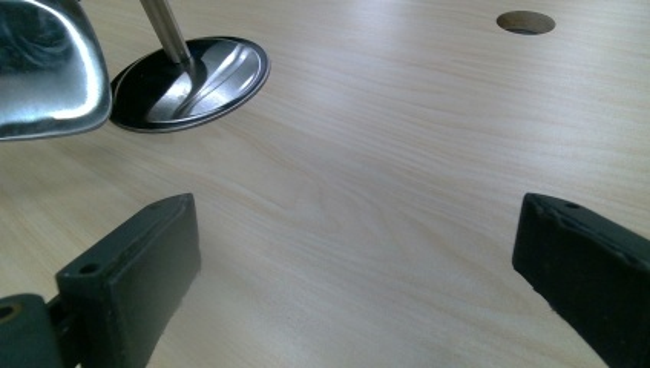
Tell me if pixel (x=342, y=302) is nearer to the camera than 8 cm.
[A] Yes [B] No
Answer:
B
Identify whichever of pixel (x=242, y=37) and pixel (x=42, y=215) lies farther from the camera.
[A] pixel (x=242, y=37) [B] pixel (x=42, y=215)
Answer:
A
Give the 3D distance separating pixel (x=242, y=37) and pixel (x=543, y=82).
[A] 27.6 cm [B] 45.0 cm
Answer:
A
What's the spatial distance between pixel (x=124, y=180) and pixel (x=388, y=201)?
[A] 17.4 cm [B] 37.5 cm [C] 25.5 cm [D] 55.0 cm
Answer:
A
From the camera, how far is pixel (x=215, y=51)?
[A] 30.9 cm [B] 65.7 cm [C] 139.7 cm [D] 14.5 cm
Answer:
A
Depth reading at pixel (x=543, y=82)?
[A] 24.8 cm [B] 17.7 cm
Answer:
A
